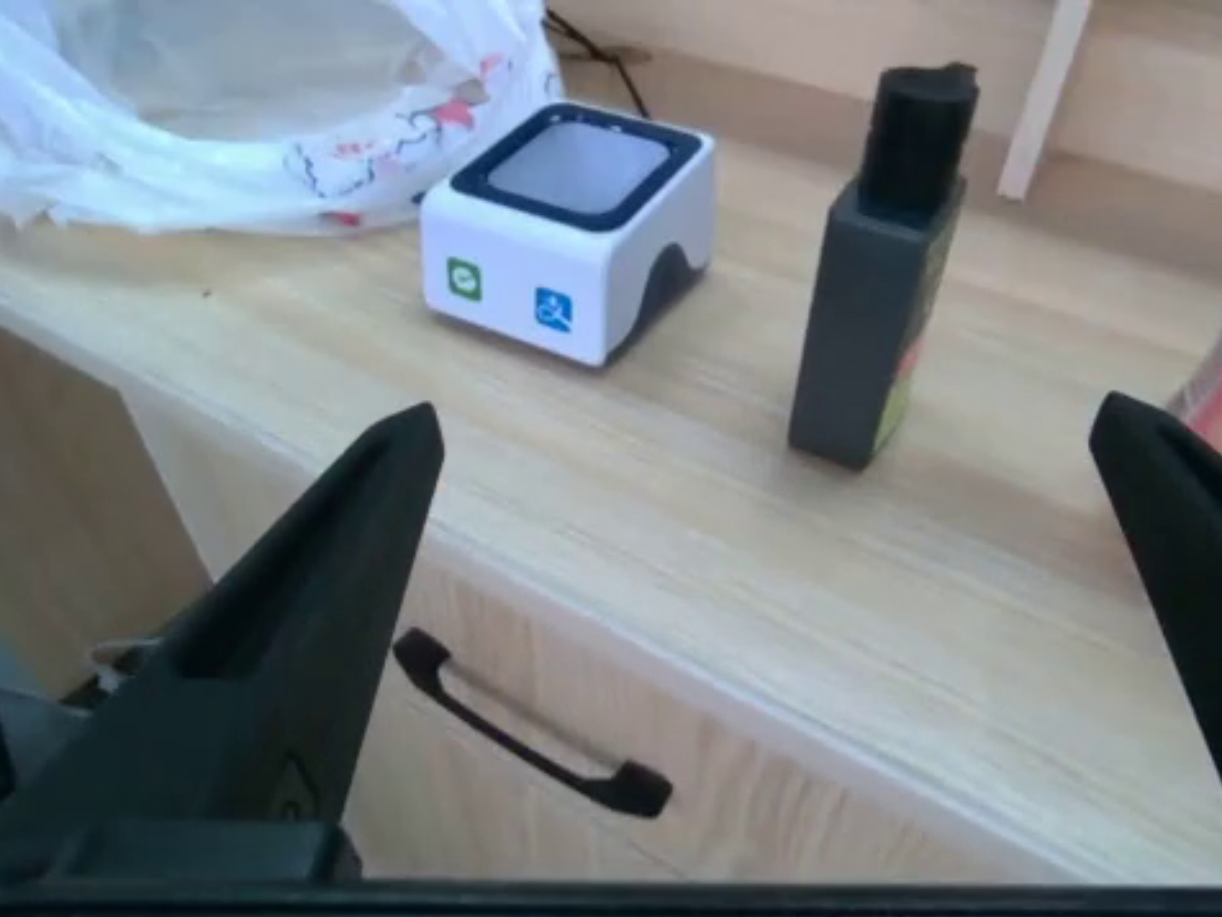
Prompt: Is the white barcode scanner's width under 200 mm? (yes/no)
Response: yes

Prompt: What is the true 3D distance from the white barcode scanner to the white shopping bag? Answer in mm. A rough figure will do.
Response: About 368 mm.

Prompt: The white barcode scanner or the dark green bottle, which one's closer?
Response: The closer one is the dark green bottle.

